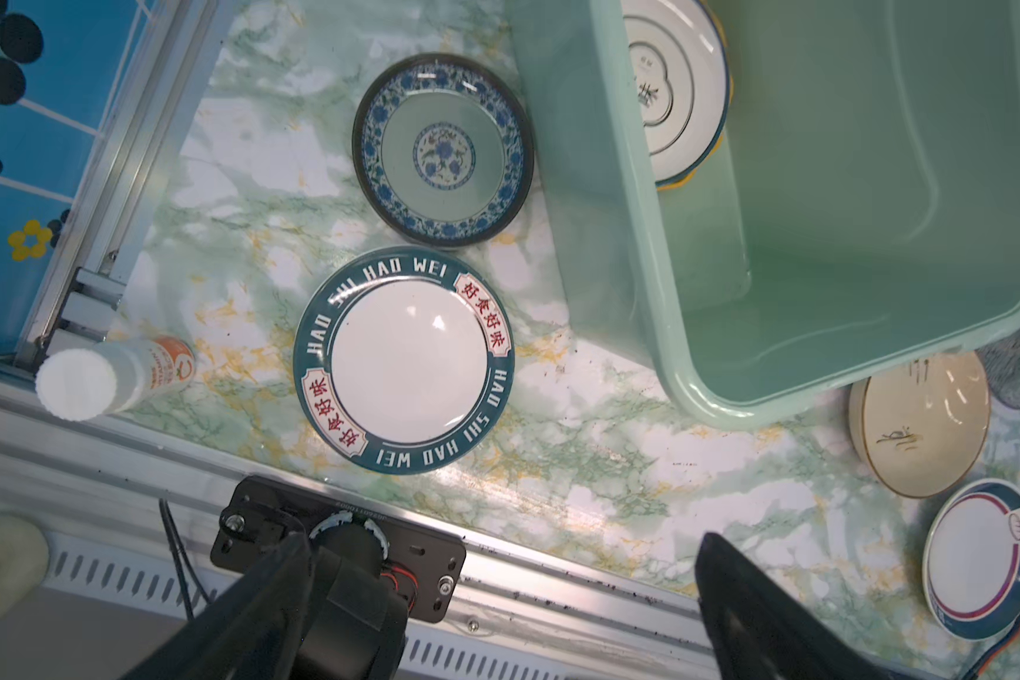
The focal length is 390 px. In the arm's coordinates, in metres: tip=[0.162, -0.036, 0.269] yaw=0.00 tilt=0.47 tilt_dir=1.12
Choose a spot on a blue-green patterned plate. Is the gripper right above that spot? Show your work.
Blue-green patterned plate: pixel (442, 150)
Spot straight below the gripper: (431, 375)
Error right in the picture ≈ 0.010 m
Error up in the picture ≈ 0.186 m
Picture right, in the arm's axes = (cos(yaw), sin(yaw)) = (cos(0.00), sin(0.00)) = (1.000, 0.000)
Picture up, in the arm's axes = (-sin(yaw), cos(yaw)) = (0.000, 1.000)
Move = error right × picture right + error up × picture up = 0.010 × (1.000, 0.000) + 0.186 × (0.000, 1.000) = (0.010, 0.186) m
Goal = tip + move = (0.162, -0.036) + (0.010, 0.186) = (0.172, 0.150) m
Length of the move = √(0.010² + 0.186²) = 0.186 m
Lined up (within 0.02 m)? 0.186 ≥ 0.02, so no
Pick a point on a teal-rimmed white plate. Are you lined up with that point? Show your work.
Teal-rimmed white plate: pixel (403, 361)
Spot straight below the gripper: (431, 375)
Error right in the picture ≈ -0.025 m
Error up in the picture ≈ 0.013 m
Picture right, in the arm's axes = (cos(yaw), sin(yaw)) = (cos(0.00), sin(0.00)) = (1.000, 0.000)
Picture up, in the arm's axes = (-sin(yaw), cos(yaw)) = (0.000, 1.000)
Move = error right × picture right + error up × picture up = -0.025 × (1.000, 0.000) + 0.013 × (0.000, 1.000) = (-0.025, 0.013) m
Goal = tip + move = (0.162, -0.036) + (-0.025, 0.013) = (0.137, -0.023) m
Length of the move = √((-0.025)² + 0.013²) = 0.028 m
Lined up (within 0.02 m)? 0.028 ≥ 0.02, so no
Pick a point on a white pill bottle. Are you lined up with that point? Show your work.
White pill bottle: pixel (108, 378)
Spot straight below the gripper: (431, 375)
Error right in the picture ≈ -0.199 m
Error up in the picture ≈ 0.016 m
Picture right, in the arm's axes = (cos(yaw), sin(yaw)) = (cos(0.00), sin(0.00)) = (1.000, 0.000)
Picture up, in the arm's axes = (-sin(yaw), cos(yaw)) = (0.000, 1.000)
Move = error right × picture right + error up × picture up = -0.199 × (1.000, 0.000) + 0.016 × (0.000, 1.000) = (-0.199, 0.016) m
Goal = tip + move = (0.162, -0.036) + (-0.199, 0.016) = (-0.037, -0.020) m
Length of the move = √((-0.199)² + 0.016²) = 0.200 m
Lined up (within 0.02 m)? 0.200 ≥ 0.02, so no
